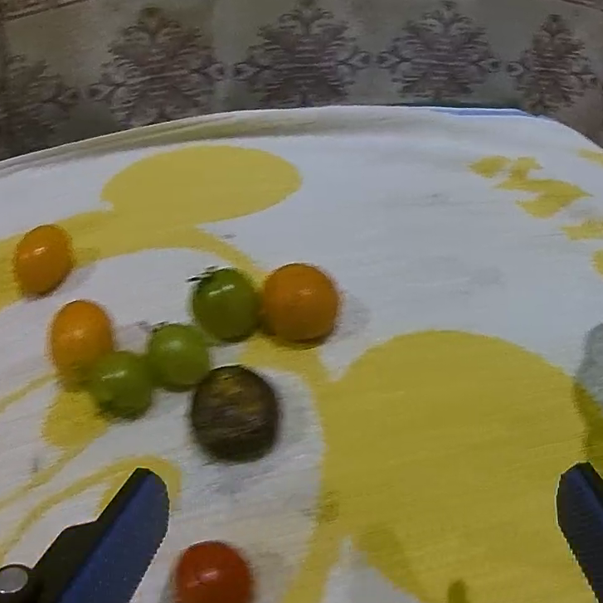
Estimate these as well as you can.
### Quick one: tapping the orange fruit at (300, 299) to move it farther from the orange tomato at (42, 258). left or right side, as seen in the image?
left

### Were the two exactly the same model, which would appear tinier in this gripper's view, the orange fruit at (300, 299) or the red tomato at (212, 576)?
the orange fruit

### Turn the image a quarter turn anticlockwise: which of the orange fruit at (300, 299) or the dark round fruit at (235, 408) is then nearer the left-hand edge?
the orange fruit

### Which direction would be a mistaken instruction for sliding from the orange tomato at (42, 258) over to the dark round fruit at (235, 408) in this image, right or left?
left

